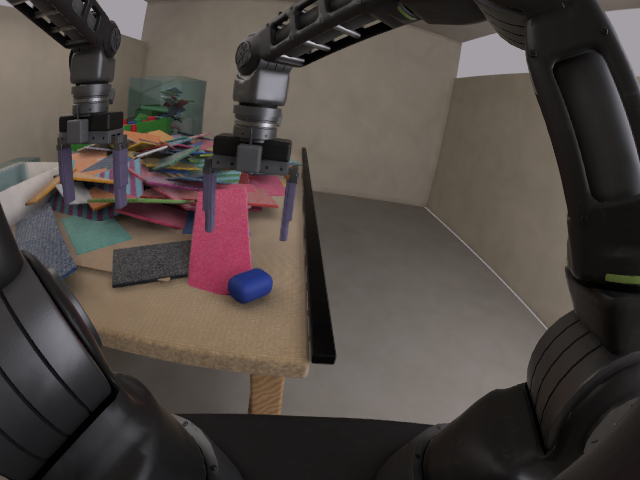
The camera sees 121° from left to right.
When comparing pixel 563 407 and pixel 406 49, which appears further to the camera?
pixel 406 49

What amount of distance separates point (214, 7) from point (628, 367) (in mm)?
4570

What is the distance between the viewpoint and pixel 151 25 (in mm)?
3000

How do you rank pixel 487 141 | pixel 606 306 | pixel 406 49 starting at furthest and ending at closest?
pixel 406 49 → pixel 487 141 → pixel 606 306

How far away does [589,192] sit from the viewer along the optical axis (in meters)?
0.12

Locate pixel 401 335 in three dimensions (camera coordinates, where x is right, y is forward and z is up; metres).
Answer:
(0.476, 1.669, -0.557)

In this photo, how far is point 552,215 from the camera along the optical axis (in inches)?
76.62

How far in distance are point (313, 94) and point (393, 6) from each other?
384.6 cm

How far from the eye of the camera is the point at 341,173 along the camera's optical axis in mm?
4131

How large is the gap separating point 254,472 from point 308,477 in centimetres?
5.1

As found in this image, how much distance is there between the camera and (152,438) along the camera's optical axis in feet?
0.43

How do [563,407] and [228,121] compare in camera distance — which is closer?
[563,407]

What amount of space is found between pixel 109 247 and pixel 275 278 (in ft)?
1.46

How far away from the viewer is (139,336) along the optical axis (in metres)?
0.43

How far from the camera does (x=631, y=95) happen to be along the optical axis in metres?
0.09

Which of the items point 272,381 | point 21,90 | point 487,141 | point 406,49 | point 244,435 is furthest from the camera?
point 406,49

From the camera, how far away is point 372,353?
1507mm

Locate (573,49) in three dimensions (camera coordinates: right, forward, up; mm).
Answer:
(146, 106, 110)

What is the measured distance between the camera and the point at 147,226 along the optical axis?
2.591ft

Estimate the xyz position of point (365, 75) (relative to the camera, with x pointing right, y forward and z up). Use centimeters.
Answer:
(60.0, 357.2, 217.0)

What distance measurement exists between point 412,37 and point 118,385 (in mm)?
4497

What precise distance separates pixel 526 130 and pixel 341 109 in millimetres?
2337
